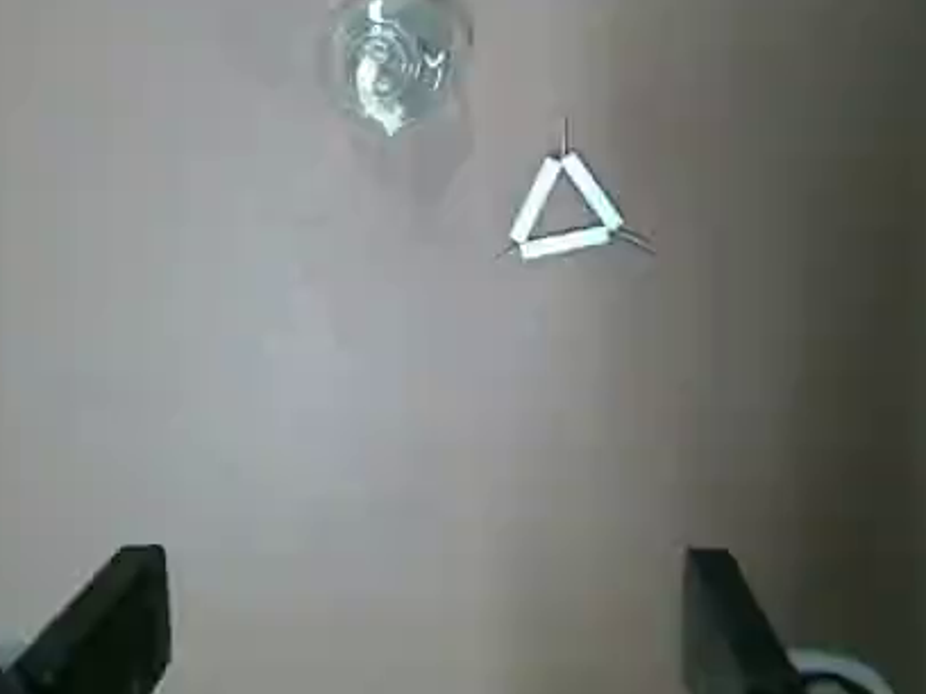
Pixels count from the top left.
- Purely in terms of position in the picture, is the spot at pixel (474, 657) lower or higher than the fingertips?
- lower
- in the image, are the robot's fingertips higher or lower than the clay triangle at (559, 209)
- lower
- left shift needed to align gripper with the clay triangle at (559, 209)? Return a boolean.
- false
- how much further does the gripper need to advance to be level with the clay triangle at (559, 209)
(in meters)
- approximately 0.412 m
